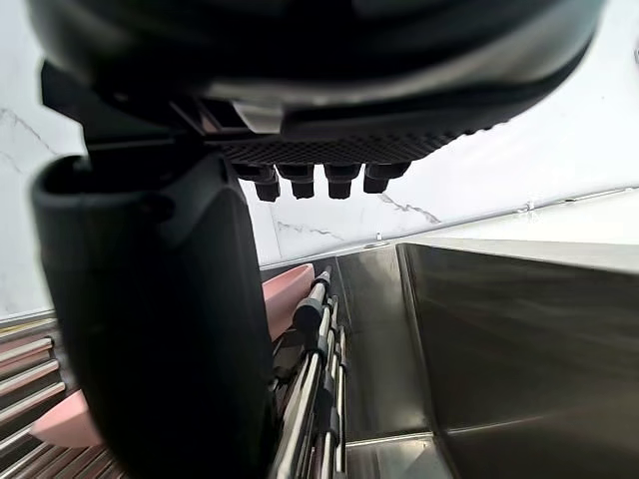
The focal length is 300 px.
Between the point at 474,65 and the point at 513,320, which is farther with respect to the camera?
the point at 513,320

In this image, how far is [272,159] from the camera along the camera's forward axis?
0.249 ft

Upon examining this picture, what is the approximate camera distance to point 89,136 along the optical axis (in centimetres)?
5.0

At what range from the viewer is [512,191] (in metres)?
0.424

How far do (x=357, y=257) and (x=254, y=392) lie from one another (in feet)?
0.893

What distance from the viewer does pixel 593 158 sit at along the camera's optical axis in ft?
1.361

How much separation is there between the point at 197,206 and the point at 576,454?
0.589ft

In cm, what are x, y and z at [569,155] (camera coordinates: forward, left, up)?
(41.7, -34.0, 12.3)

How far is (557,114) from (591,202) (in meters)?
0.130

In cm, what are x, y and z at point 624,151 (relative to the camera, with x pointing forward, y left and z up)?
(41.1, -41.6, 12.8)

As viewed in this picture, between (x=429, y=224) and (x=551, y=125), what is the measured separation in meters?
0.213

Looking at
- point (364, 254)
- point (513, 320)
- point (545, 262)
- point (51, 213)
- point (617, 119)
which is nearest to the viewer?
point (51, 213)

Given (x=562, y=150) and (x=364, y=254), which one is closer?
(x=364, y=254)

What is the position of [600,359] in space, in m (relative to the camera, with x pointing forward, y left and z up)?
(0.105, -0.097, -0.041)

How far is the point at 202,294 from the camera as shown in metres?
0.050

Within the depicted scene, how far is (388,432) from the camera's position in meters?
0.359

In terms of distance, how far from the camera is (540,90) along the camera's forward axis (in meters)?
0.055

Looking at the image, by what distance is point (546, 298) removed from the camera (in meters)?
0.085

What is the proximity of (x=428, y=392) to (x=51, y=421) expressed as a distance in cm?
33.0

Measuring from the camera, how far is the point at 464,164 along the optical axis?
428mm

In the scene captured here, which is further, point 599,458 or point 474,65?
point 599,458

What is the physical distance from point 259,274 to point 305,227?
15.25 inches

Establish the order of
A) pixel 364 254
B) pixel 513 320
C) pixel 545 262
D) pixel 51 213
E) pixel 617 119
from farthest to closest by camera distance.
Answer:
1. pixel 617 119
2. pixel 364 254
3. pixel 513 320
4. pixel 545 262
5. pixel 51 213
